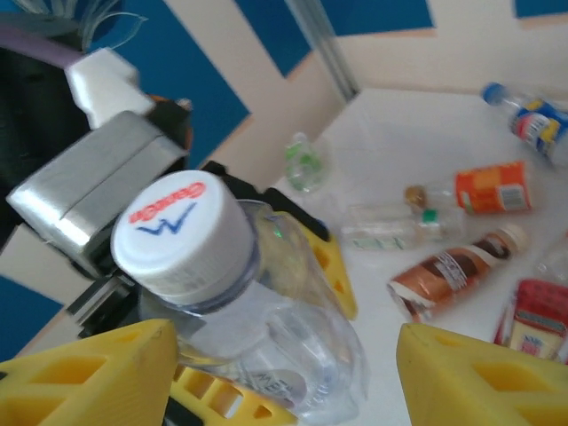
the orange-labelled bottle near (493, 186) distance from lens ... 41.5 cm
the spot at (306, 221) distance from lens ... 16.7 cm
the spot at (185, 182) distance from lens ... 9.0 cm
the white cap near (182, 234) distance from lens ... 8.0 cm
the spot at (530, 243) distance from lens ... 40.5 cm
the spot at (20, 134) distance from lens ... 15.1 cm
